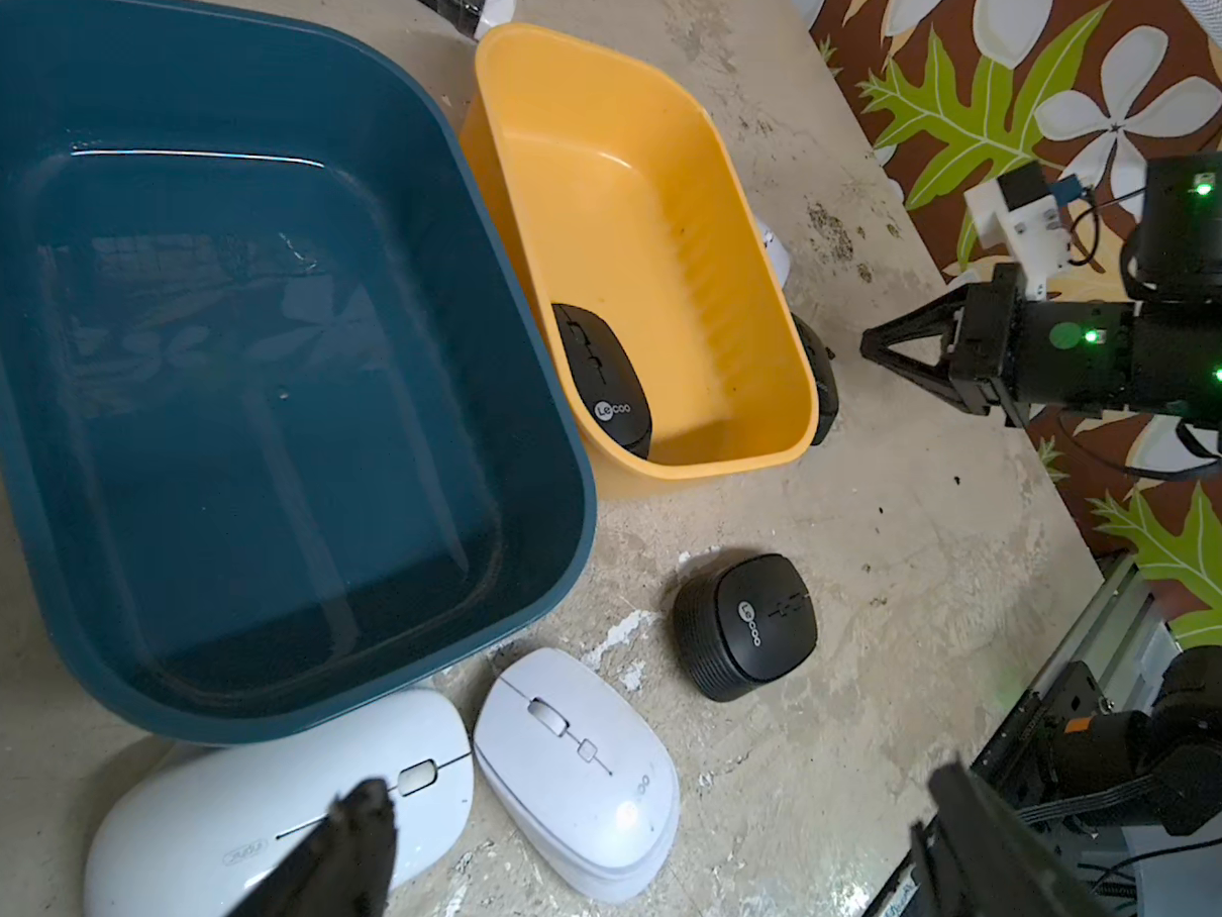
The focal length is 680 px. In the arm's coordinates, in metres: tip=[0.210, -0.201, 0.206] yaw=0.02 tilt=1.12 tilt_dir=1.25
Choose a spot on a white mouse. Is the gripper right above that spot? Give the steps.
White mouse: pixel (208, 833)
Spot straight below the gripper: (353, 849)
Gap right in the picture ≈ -0.046 m
Gap up in the picture ≈ 0.003 m
Picture right, in the arm's axes = (cos(yaw), sin(yaw)) = (cos(0.02), sin(0.02)) = (1.000, 0.020)
Picture up, in the arm's axes = (-sin(yaw), cos(yaw)) = (-0.020, 1.000)
Move = gap right × picture right + gap up × picture up = -0.046 × (1.000, 0.020) + 0.003 × (-0.020, 1.000) = (-0.046, 0.002) m
Target = tip + move = (0.210, -0.201) + (-0.046, 0.002) = (0.164, -0.199) m
Distance to move = √((-0.046)² + 0.002²) = 0.046 m
Lined up (within 0.02 m)? 0.046 ≥ 0.02, so no
